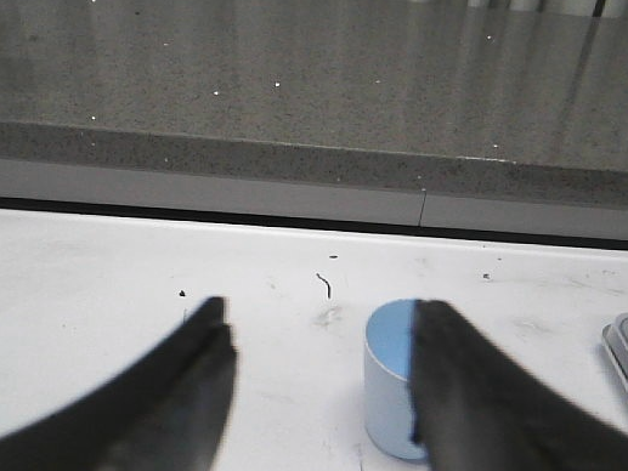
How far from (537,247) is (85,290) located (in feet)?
1.427

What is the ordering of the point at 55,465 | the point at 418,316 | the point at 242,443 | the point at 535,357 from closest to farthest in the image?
the point at 55,465 → the point at 418,316 → the point at 242,443 → the point at 535,357

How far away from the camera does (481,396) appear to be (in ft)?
0.293

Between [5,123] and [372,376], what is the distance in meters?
0.425

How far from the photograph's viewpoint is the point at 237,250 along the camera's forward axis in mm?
577

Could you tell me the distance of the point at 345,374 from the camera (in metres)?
0.459

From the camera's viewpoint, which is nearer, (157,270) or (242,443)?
(242,443)

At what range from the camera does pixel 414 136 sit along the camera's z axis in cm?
59.4

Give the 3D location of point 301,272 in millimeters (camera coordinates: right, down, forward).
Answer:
(-11, 34, 557)

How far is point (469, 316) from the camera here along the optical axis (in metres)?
0.519

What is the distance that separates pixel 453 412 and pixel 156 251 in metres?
0.502

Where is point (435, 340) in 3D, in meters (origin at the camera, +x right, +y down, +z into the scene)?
(0.021, 0.018, 0.105)

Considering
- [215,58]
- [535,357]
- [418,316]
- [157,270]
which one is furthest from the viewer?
[215,58]

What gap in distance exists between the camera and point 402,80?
72.6 centimetres

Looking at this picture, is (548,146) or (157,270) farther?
(548,146)

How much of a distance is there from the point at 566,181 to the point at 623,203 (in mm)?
65

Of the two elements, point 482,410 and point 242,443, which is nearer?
point 482,410

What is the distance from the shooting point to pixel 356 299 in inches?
20.87

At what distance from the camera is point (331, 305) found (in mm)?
522

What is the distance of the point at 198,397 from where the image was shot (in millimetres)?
94

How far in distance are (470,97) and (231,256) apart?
0.342 meters

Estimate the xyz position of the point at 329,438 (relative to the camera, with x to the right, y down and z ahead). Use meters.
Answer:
(0.011, 0.137, 0.412)

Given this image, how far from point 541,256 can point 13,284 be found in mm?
488
